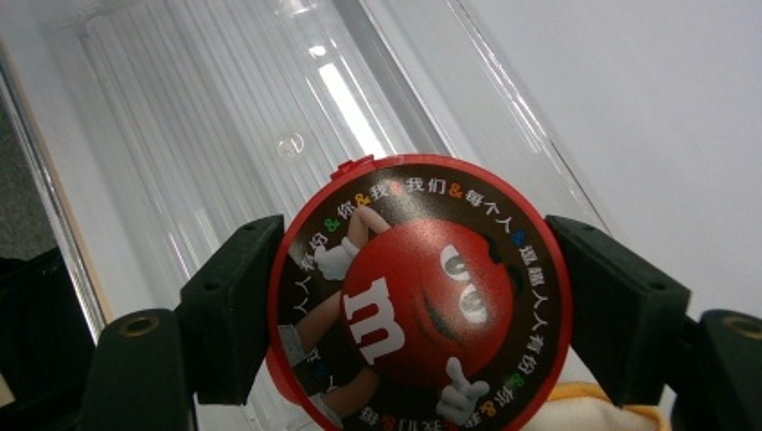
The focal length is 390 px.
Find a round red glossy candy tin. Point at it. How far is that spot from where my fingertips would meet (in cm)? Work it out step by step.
Where the fingertips would meet: at (411, 237), depth ≈ 11.2 cm
Round red glossy candy tin: at (421, 295), depth ≈ 7.9 cm
Forward = object depth - fingertip depth = 7.9 - 11.2 = -3.3 cm
Right of the fingertips ≈ -0.1 cm
Down from the fingertips ≈ 1.0 cm
Distance = √(forward² + right² + down²) = √((-3.3)² + (-0.1)² + 1.0²) = 3.4 cm
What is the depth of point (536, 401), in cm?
7.7
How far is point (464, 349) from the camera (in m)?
0.078
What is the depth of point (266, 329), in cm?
8.1
